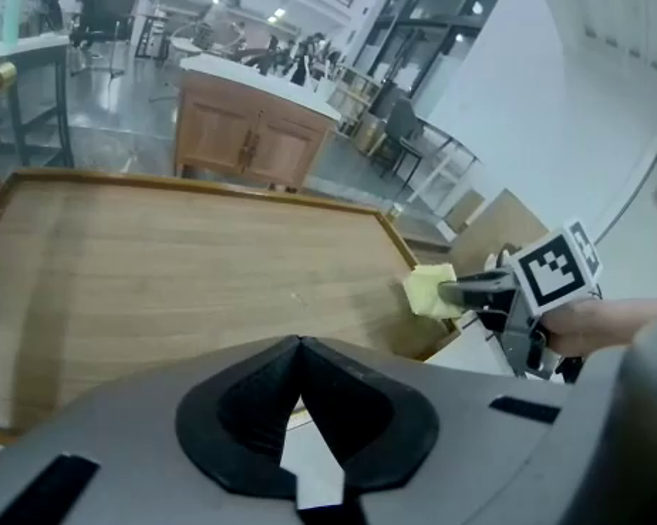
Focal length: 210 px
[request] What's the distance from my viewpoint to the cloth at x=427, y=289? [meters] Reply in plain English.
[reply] The range from the camera to the cloth at x=427, y=289 is 0.312 m.
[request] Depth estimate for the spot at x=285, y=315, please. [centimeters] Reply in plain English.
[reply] The spot at x=285, y=315 is at a depth of 22.4 cm.
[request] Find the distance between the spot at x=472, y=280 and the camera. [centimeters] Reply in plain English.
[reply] The camera sees the spot at x=472, y=280 at a depth of 28.7 cm.
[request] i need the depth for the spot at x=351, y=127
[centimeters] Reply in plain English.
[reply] The spot at x=351, y=127 is at a depth of 265.6 cm.
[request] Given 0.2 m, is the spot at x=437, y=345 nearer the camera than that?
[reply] no
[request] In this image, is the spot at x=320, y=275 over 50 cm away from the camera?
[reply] no
